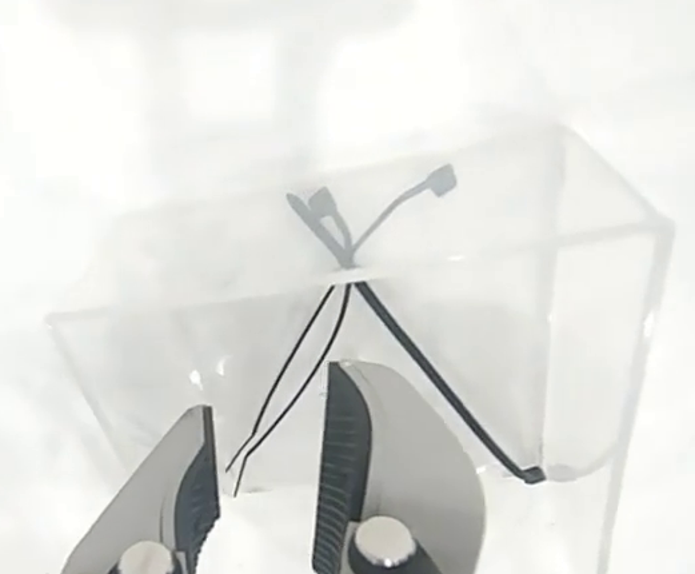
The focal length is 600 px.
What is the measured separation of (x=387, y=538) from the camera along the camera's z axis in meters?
0.075

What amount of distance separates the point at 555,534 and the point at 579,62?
12.4 cm

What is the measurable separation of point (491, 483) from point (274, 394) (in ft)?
0.215

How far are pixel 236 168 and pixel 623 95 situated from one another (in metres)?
0.070

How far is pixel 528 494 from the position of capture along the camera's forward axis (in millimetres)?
165

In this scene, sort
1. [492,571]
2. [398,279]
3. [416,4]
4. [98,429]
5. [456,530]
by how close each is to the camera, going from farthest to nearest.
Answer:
1. [492,571]
2. [98,429]
3. [398,279]
4. [416,4]
5. [456,530]

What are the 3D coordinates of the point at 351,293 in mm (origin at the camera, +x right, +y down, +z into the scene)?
(0, 3, 137)

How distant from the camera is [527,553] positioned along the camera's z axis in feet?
0.582

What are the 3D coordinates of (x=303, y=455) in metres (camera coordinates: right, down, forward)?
(-0.013, 0.048, 0.160)

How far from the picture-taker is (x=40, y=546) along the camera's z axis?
0.184 m

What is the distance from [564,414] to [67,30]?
13.6 centimetres

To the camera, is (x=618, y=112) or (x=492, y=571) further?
(x=492, y=571)

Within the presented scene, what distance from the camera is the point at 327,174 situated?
125mm

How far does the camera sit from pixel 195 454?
0.321ft

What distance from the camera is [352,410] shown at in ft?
0.320

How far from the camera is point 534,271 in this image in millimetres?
134

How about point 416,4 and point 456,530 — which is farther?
point 416,4

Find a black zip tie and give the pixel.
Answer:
(446, 375)

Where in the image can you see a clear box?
[595,349]
